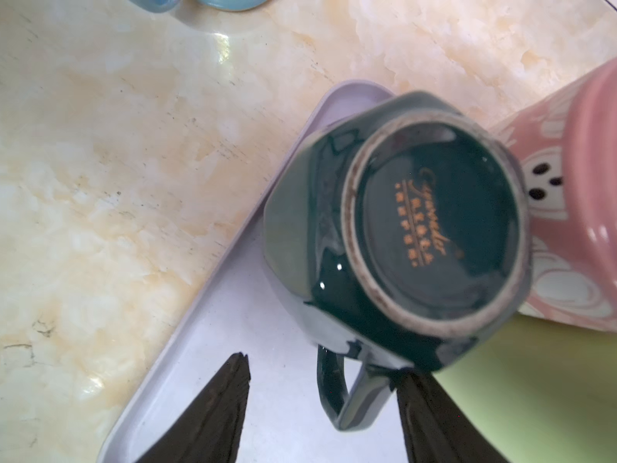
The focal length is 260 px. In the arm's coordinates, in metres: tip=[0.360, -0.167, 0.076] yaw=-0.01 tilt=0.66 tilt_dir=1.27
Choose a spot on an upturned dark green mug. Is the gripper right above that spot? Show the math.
Upturned dark green mug: at (426, 240)
Going straight down, the gripper lands at: (297, 329)
Gap right in the picture ~ 0.014 m
Gap up in the picture ~ 0.040 m
Picture right, in the arm's axes = (cos(yaw), sin(yaw)) = (cos(-0.01), sin(-0.01)) = (1.000, -0.010)
Picture up, in the arm's axes = (-sin(yaw), cos(yaw)) = (0.010, 1.000)
Move = gap right * picture right + gap up * picture up = 0.014 * (1.000, -0.010) + 0.040 * (0.010, 1.000) = (0.014, 0.040) m
Goal = tip + move = (0.360, -0.167) + (0.014, 0.040) = (0.374, -0.127) m
Length of the move = sqrt(0.014**2 + 0.040**2) = 0.042 m
Lined up (within 0.02 m)? 0.042 >= 0.02, so no
